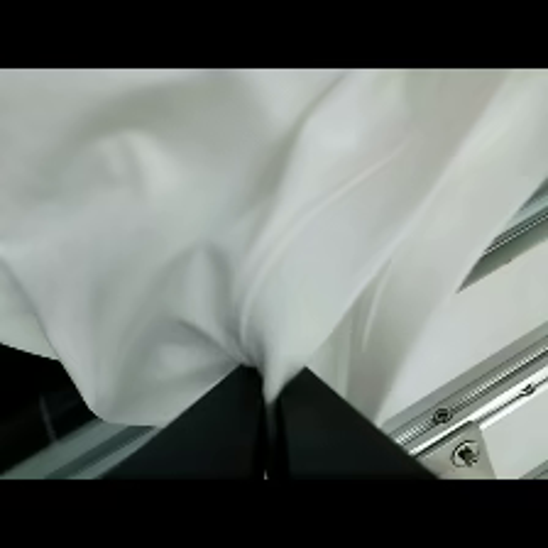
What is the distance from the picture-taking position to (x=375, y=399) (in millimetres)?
347

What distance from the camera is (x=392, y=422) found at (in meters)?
0.359

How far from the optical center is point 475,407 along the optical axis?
36.5 centimetres

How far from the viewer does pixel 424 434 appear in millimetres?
360

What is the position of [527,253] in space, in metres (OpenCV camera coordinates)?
(0.154, -0.017, 0.334)

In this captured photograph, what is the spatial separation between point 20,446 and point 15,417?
0.017 meters

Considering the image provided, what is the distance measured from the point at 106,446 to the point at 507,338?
0.243 m

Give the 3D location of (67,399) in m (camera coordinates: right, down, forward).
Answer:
(-0.092, 0.057, 0.286)

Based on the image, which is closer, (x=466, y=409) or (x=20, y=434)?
(x=20, y=434)

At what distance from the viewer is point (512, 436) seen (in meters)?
0.390

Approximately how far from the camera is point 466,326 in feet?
1.129

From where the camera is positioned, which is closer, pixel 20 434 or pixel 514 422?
pixel 20 434

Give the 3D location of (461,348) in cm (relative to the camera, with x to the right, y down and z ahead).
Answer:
(12.2, 3.9, 35.1)

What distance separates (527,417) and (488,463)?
4.1 cm

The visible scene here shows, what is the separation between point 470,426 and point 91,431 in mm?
226

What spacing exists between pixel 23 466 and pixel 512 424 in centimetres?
29.8

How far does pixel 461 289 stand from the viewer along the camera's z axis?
330 mm

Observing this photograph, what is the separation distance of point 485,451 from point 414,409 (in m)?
0.059

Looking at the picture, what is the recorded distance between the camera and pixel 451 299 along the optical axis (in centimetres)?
33.0

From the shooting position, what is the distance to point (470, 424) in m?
0.363
